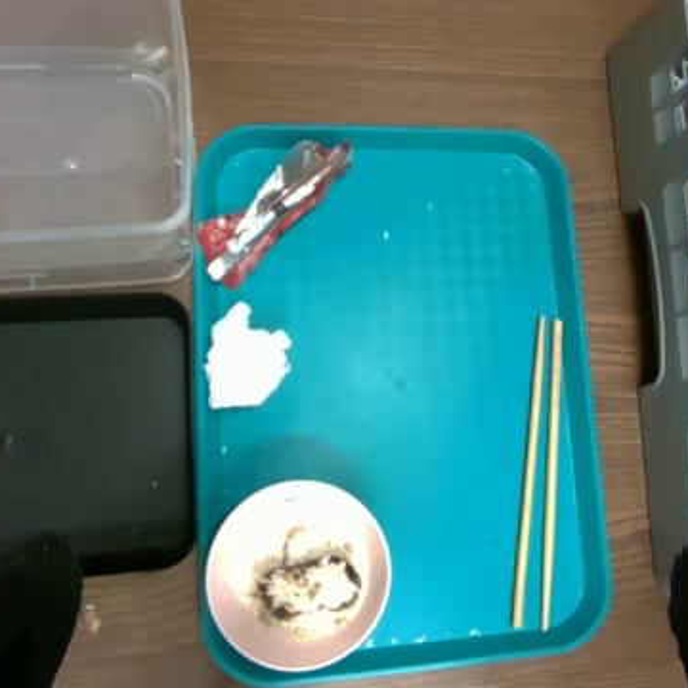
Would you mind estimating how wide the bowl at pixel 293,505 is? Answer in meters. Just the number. 0.121
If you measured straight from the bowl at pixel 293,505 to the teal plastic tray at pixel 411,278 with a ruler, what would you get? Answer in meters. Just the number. 0.198
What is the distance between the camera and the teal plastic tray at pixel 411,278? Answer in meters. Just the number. 0.498
